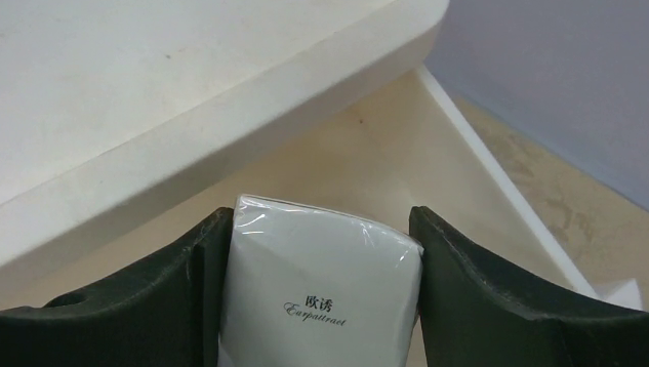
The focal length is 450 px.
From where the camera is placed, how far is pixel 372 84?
0.149 m

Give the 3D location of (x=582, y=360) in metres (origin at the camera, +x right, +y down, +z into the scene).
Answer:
(0.031, 0.021, 0.053)

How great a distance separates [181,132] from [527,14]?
0.317 m

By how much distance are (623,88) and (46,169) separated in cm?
38.3

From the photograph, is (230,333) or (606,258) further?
(606,258)

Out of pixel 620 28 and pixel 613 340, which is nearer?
pixel 613 340

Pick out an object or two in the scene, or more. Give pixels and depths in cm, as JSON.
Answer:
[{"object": "box", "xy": [320, 312], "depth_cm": 12.2}]

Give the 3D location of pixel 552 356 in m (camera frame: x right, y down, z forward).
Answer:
(0.029, 0.022, 0.057)

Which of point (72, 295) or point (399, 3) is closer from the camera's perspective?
point (72, 295)

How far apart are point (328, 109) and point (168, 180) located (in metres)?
0.054

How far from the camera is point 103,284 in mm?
85

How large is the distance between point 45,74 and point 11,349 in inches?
4.51

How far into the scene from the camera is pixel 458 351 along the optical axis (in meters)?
0.098

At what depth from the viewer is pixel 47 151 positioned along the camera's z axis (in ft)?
0.417

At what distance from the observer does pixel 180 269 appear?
0.095 m

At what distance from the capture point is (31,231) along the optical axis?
115mm

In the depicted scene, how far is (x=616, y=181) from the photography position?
1.324ft

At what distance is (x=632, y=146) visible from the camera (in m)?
0.372
